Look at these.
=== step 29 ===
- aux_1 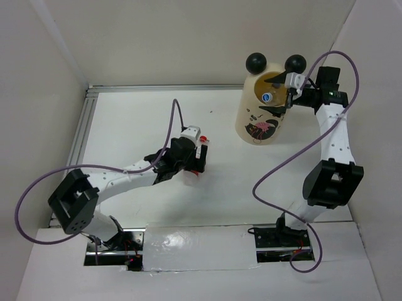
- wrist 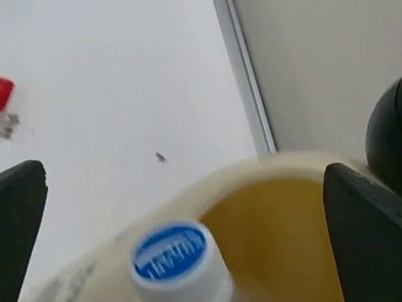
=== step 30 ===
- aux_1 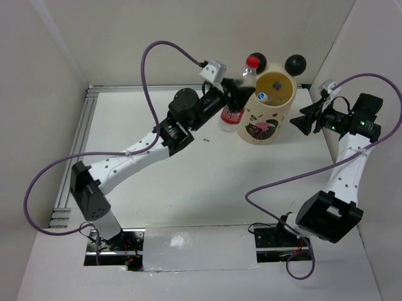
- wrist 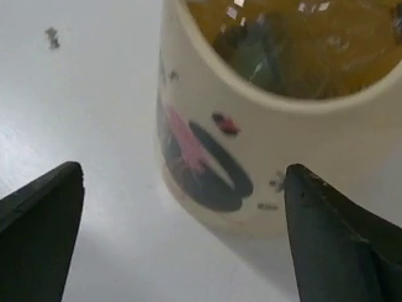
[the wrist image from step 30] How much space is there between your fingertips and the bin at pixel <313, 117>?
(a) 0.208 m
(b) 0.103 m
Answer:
(b)
